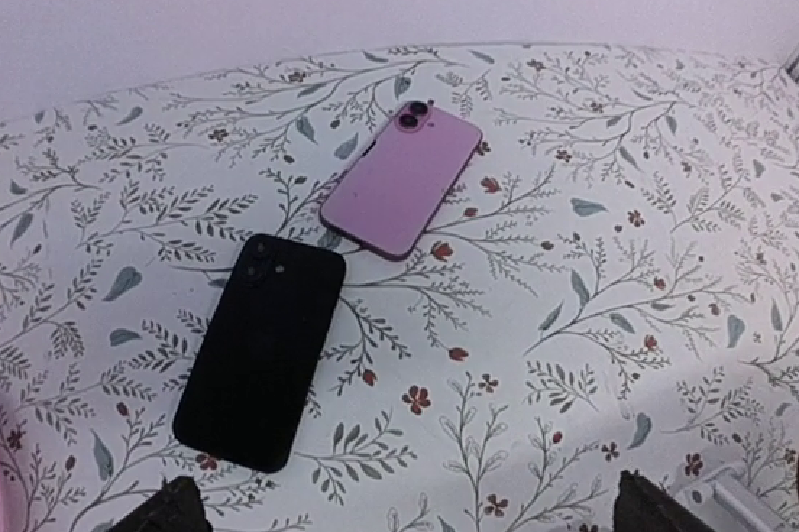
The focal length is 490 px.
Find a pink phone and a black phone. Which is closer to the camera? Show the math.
Pink phone: pixel (388, 195), depth ≈ 34.9 cm
Black phone: pixel (249, 379), depth ≈ 27.3 cm
Compare the depths: 27.3 < 34.9
Closer to the camera: black phone
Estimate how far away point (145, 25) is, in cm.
34.5
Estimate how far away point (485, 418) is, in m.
0.284
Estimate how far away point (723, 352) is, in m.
0.324
